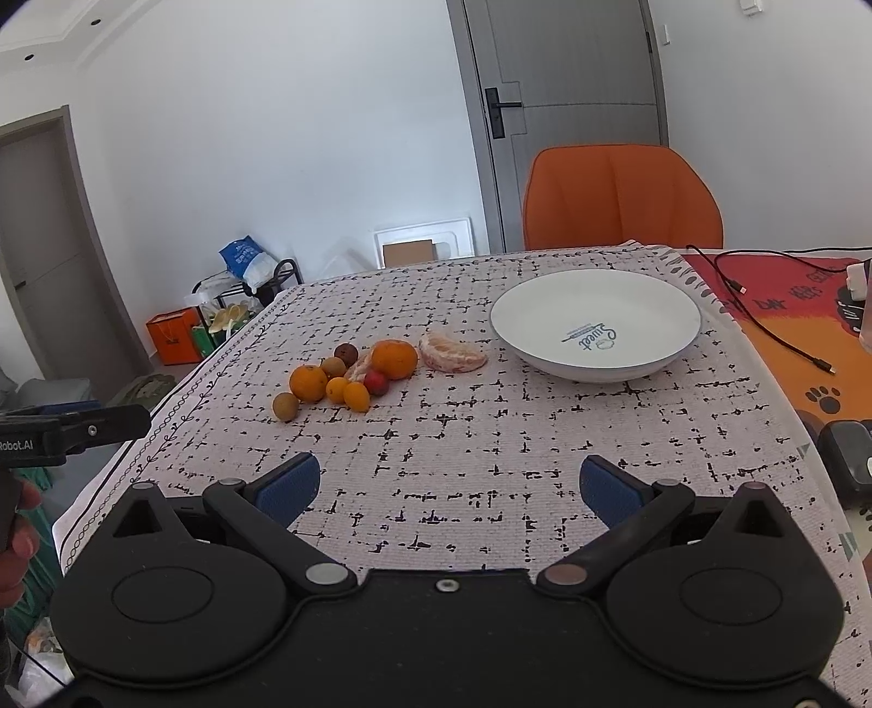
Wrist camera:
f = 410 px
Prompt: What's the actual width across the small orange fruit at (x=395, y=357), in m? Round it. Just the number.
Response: 0.04

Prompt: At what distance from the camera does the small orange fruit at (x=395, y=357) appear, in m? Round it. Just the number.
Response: 0.38

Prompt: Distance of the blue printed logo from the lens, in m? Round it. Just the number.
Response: 0.39

